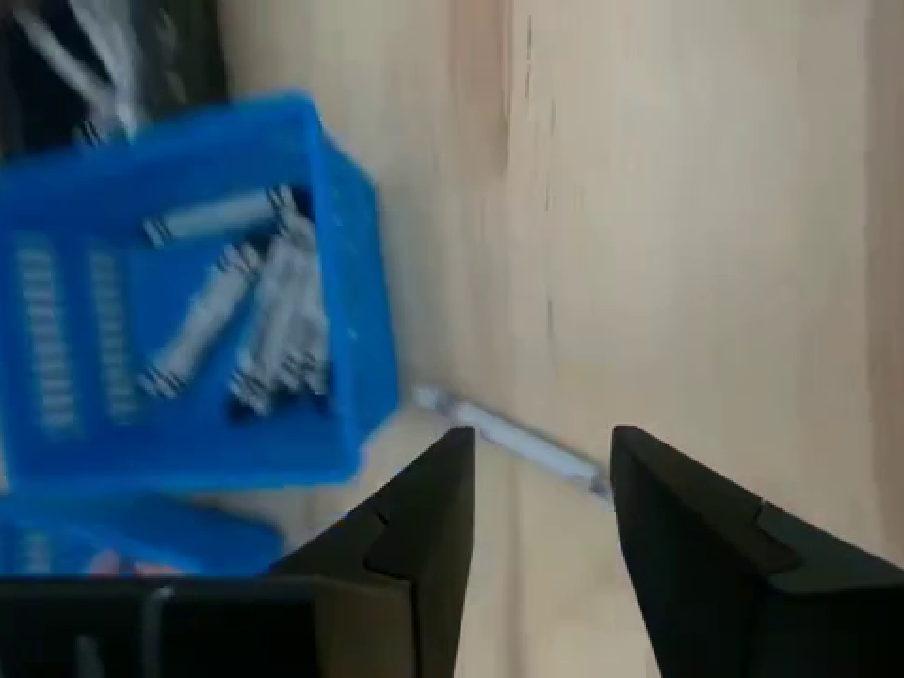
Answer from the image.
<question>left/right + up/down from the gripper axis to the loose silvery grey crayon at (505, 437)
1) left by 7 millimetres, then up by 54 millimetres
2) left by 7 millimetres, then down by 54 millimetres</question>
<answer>2</answer>
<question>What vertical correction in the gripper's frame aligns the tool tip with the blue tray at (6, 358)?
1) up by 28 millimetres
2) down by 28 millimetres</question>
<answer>2</answer>
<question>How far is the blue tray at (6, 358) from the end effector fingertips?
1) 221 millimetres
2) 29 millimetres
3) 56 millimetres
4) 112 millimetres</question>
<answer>1</answer>
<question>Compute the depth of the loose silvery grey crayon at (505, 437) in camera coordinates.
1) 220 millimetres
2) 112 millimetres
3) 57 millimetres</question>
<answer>1</answer>
